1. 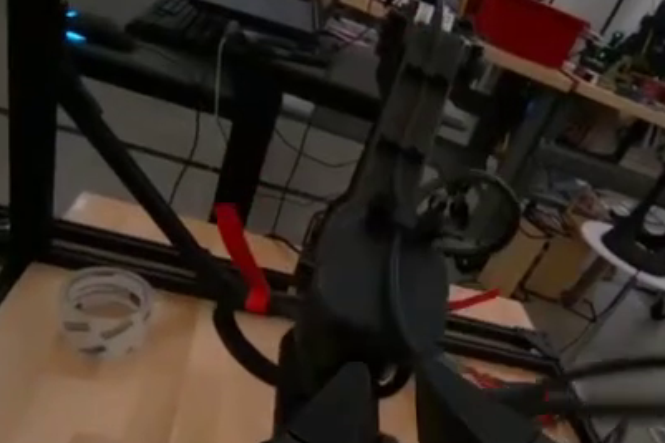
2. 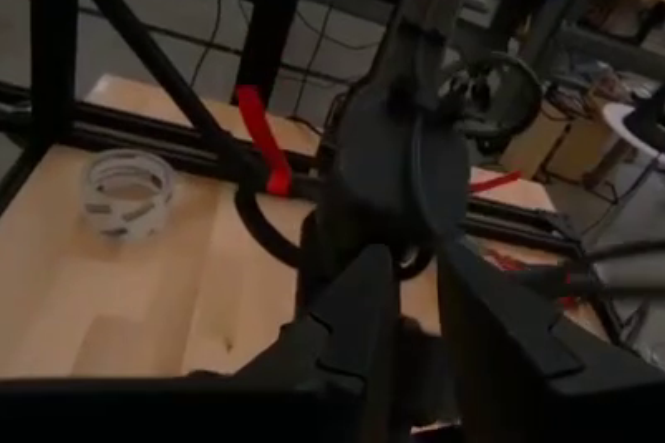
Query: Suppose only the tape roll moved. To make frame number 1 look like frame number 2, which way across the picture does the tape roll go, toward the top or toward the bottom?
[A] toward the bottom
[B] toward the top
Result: [B]
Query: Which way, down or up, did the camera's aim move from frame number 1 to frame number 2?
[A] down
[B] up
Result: [A]
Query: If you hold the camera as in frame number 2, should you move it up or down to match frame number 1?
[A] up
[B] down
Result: [A]
